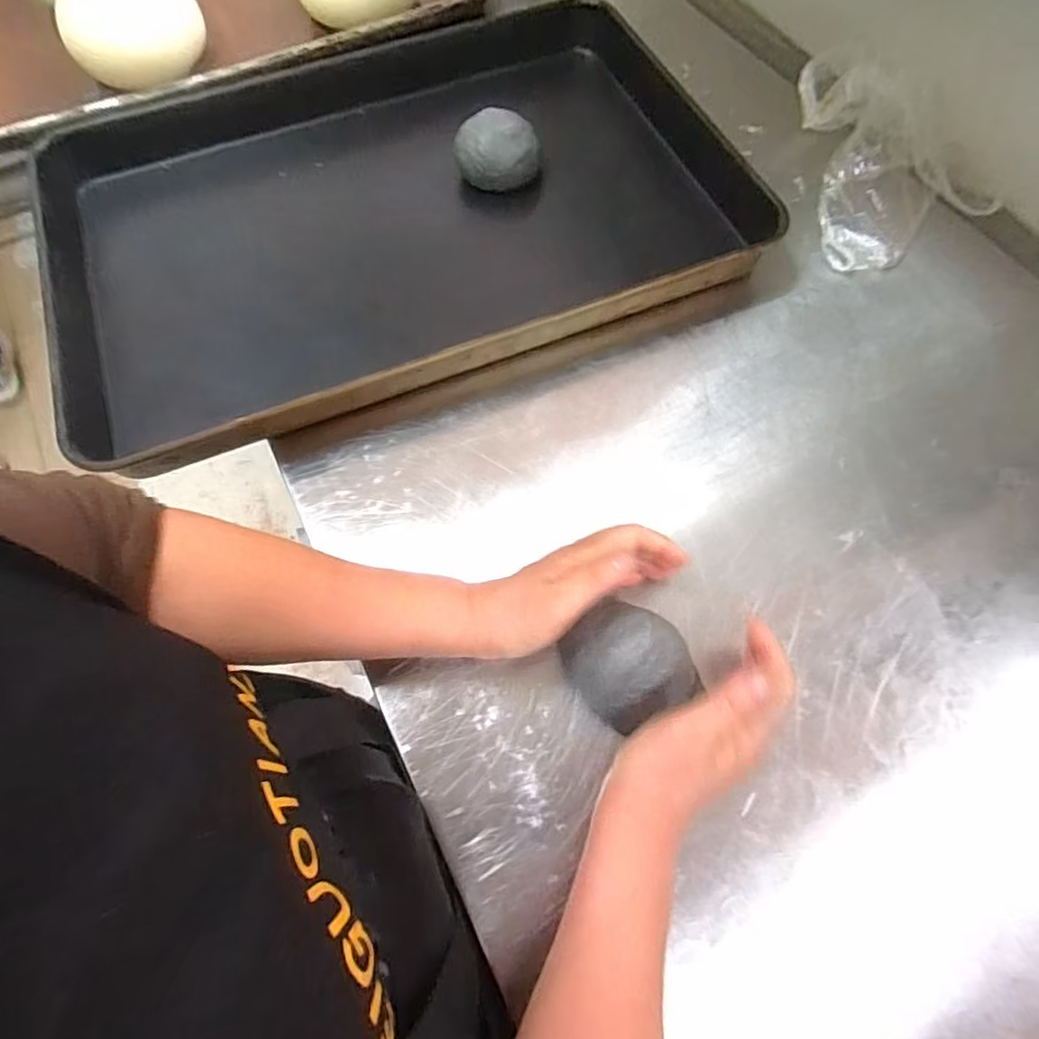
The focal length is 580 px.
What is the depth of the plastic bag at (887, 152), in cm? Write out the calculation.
Endpoints: (873, 59), (873, 270)
Physical size ≈ 20.1 cm
Apparent size = 270 - 59 = 211 px
Depth = focal length · physical size / apparent size = 580 · 20.1 / 211 = 55.3 cm
